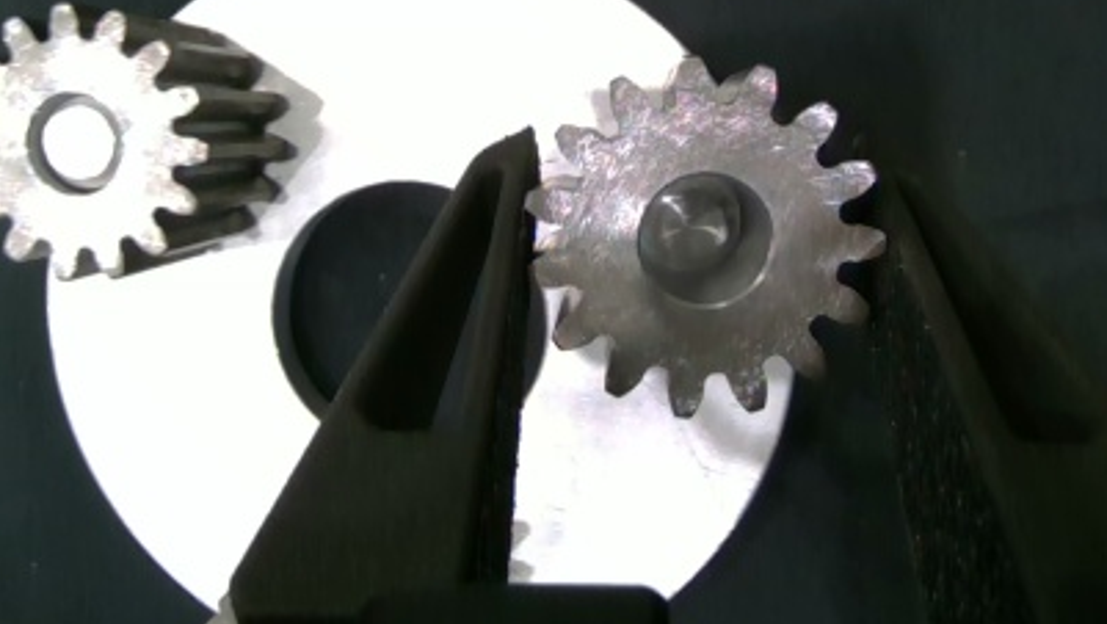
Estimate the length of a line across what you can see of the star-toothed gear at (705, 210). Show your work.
Physical size: about 3.6 cm
Opposite edges: (693, 58), (719, 372)
Size in the image = sqrt((719 - 693)^2 + (372 - 58)^2) = 315 px
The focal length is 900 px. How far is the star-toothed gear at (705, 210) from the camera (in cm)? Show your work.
Depth = focal length * physical size / size in the image = 900 * 3.6 / 315 = 10.3 cm
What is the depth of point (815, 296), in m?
0.103
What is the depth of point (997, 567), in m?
0.072
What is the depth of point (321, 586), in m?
0.066
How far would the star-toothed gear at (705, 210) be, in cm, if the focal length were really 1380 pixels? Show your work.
Depth = focal length * physical size / size in the image = 1380 * 3.6 / 315 = 15.8 cm
